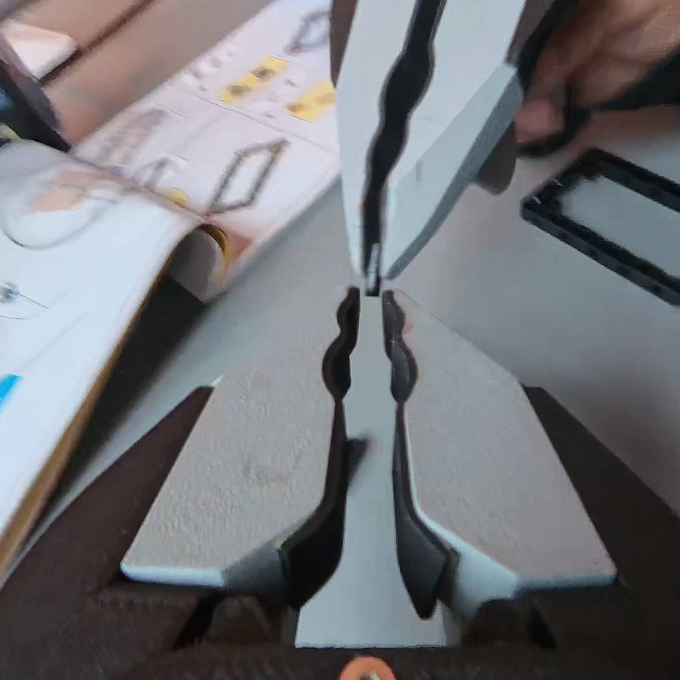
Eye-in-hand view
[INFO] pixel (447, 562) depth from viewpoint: 0.068 metres
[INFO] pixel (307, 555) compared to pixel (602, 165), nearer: pixel (307, 555)
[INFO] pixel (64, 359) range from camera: 0.232 metres
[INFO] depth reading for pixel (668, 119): 0.263 metres
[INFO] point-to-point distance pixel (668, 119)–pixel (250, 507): 0.306 metres
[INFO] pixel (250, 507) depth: 0.074 metres
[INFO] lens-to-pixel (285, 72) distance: 0.365 metres
